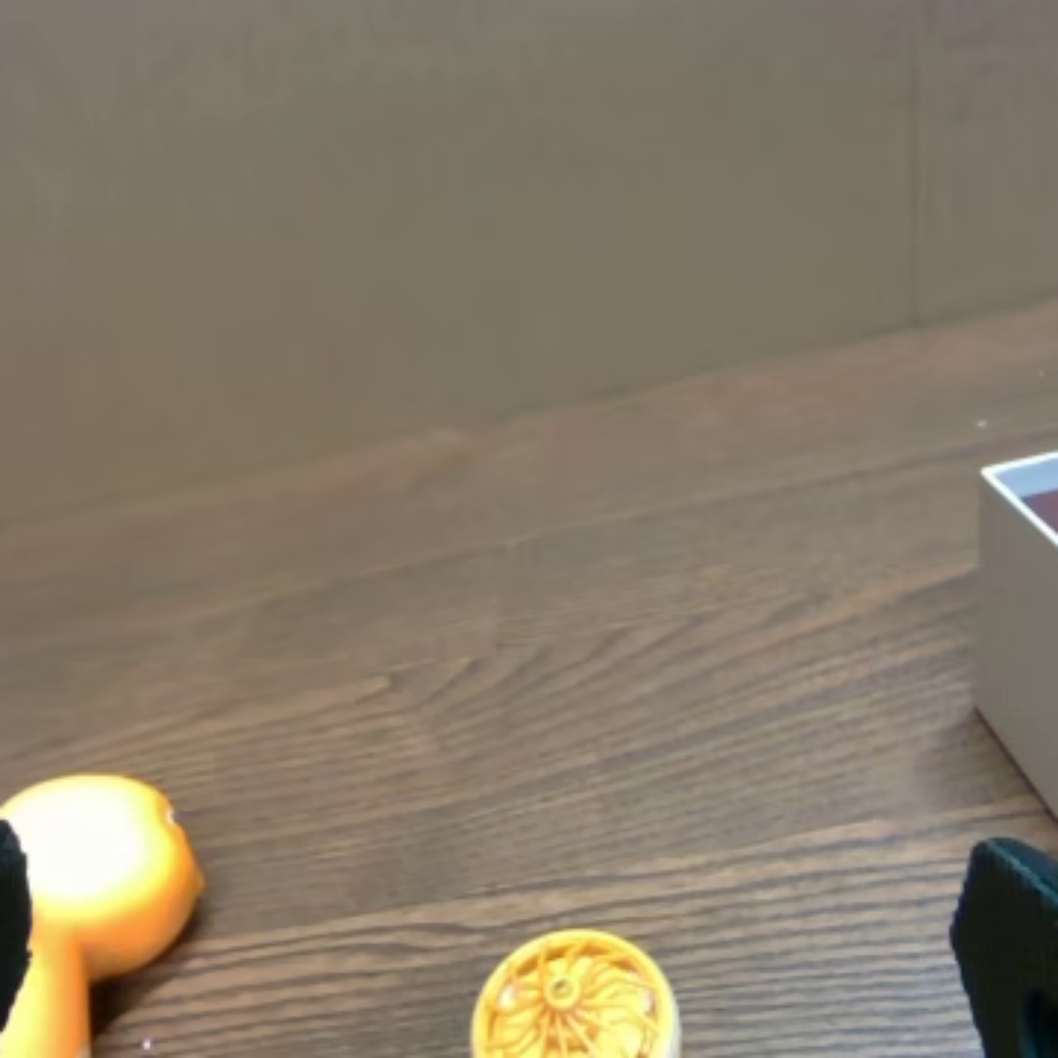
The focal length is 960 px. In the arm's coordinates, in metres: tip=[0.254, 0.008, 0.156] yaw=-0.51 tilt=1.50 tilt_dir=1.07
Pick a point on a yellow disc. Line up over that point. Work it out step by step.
Yellow disc: pixel (577, 994)
Going straight down, the gripper lands: below the picture
Offset right in the picture ~ -0.011 m
Offset up in the picture ~ 0.081 m
Picture right, in the arm's axes = (cos(yaw), sin(yaw)) = (cos(-0.51), sin(-0.51)) = (0.873, -0.488)
Picture up, in the arm's axes = (-sin(yaw), cos(yaw)) = (0.488, 0.873)
Move = offset right * picture right + offset up * picture up = -0.011 * (0.873, -0.488) + 0.081 * (0.488, 0.873) = (0.030, 0.076) m
Goal = tip + move = (0.254, 0.008) + (0.030, 0.076) = (0.284, 0.084) m
Distance to move = sqrt(0.030**2 + 0.076**2) = 0.082 m
Lined up before the move (within 0.02 m)? 0.082 >= 0.02, so no
